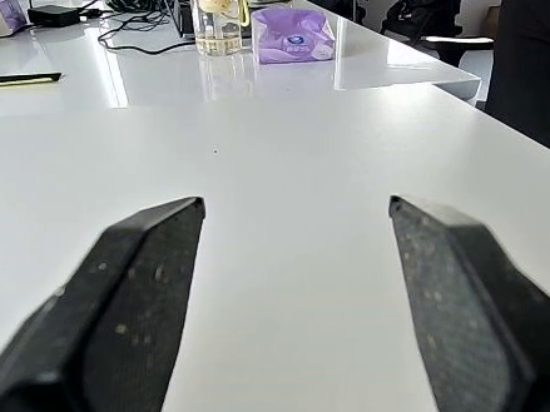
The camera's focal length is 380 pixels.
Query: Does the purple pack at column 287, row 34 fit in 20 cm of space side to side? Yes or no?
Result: yes
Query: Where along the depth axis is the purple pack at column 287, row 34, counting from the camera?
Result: approx. 56.9 cm
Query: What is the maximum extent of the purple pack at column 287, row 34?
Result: approx. 12.0 cm
